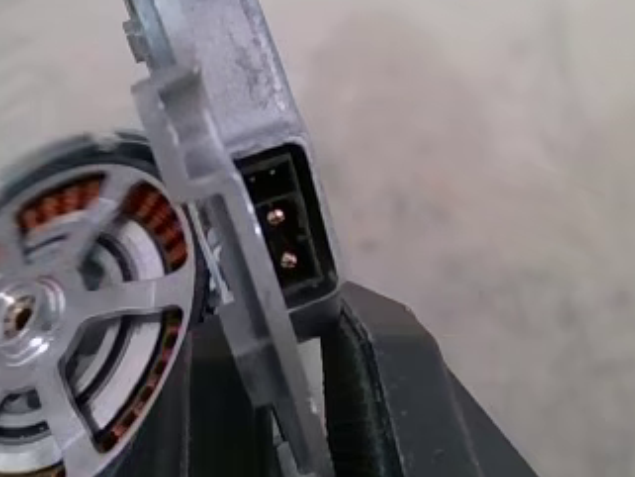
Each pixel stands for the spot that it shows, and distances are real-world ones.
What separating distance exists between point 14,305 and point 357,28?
0.109 m

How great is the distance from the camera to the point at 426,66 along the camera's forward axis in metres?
0.188

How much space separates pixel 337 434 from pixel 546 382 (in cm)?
7.4

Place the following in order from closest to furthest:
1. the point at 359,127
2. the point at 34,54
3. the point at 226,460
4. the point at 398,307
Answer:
the point at 226,460, the point at 398,307, the point at 359,127, the point at 34,54

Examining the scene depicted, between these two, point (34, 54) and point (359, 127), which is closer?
point (359, 127)

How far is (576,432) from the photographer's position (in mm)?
137

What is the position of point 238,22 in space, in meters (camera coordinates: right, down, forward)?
(-0.009, -0.023, 0.084)

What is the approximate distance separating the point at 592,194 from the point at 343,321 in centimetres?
9.0

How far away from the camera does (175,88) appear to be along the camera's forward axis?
0.235ft

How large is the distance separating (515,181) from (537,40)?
36mm

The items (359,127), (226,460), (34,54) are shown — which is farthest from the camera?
(34,54)

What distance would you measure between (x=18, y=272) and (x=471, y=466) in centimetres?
11.8

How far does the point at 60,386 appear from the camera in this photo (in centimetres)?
13.8

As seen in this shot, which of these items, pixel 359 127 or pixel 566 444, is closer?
pixel 566 444

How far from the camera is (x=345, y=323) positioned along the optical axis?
0.277 ft

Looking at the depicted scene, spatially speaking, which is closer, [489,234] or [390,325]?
[390,325]

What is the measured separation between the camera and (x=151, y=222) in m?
0.148

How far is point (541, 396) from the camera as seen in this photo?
0.142 metres

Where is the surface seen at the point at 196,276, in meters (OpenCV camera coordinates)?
(-0.020, 0.006, 0.130)

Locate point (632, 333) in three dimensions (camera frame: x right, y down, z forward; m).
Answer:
(0.054, 0.017, 0.142)

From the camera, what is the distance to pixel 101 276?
0.147m

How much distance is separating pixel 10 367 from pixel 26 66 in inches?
5.31

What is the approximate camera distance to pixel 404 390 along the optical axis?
7.3 centimetres
